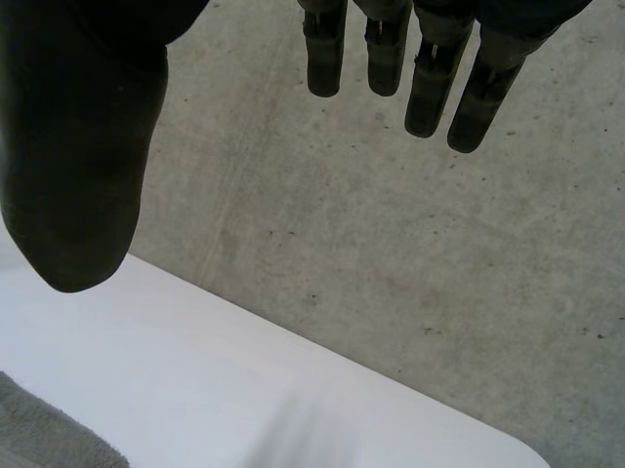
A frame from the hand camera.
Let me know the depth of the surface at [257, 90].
about 66.3 centimetres
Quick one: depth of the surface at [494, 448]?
about 57.0 centimetres
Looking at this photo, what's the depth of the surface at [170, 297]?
about 65.7 centimetres
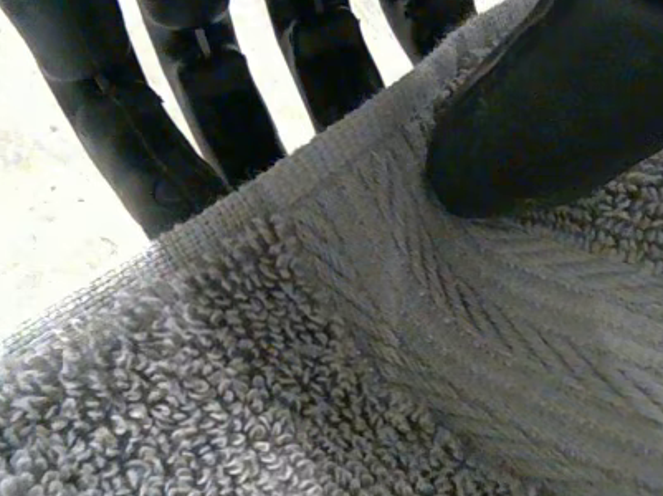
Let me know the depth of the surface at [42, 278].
about 47.3 centimetres
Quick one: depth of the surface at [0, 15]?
about 46.4 centimetres
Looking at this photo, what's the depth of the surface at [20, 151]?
about 46.9 centimetres
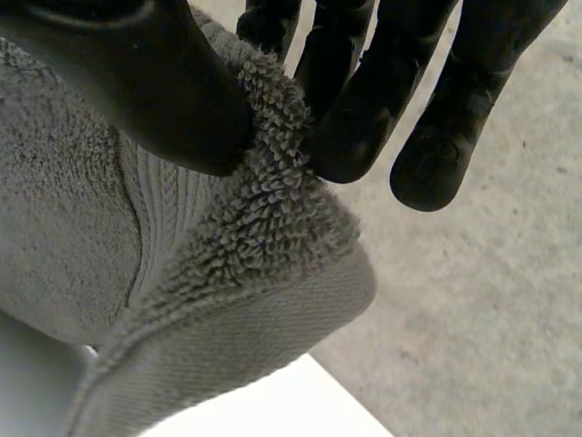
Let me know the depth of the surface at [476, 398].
about 64.3 centimetres
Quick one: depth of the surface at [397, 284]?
about 67.9 centimetres
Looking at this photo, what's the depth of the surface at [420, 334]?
about 66.9 centimetres
